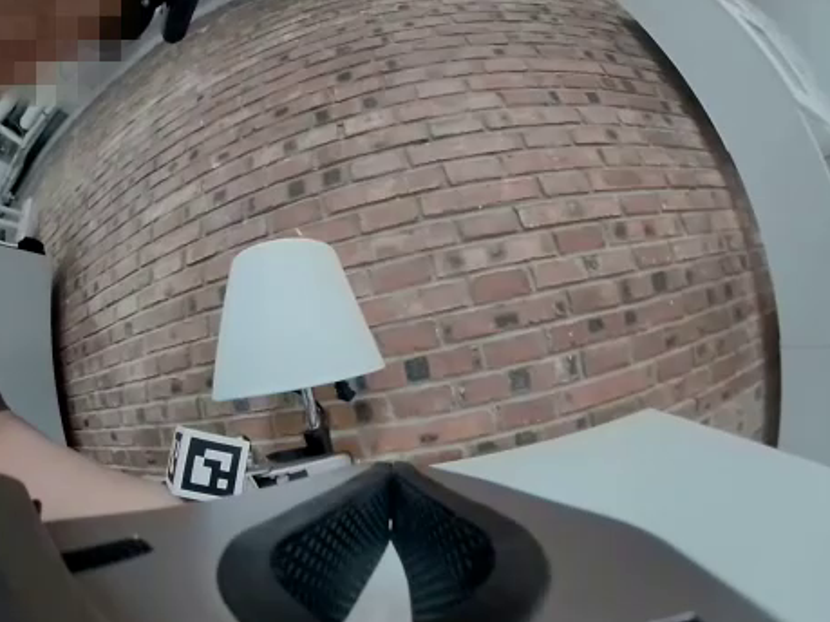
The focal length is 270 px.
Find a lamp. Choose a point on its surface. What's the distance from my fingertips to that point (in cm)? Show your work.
Where the fingertips would meet: pixel (373, 458), depth ~ 10.7 cm
Lamp: pixel (295, 329), depth ~ 26.4 cm
Forward = object depth - fingertip depth = 26.4 - 10.7 = 15.7 cm
Right of the fingertips ~ -8.8 cm
Down from the fingertips ~ -5.3 cm
Distance = sqrt(forward**2 + right**2 + down**2) = sqrt(15.7**2 + (-8.8)**2 + (-5.3)**2) = 18.8 cm
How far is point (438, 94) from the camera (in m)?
0.50
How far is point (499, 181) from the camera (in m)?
0.48
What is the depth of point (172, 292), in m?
0.56
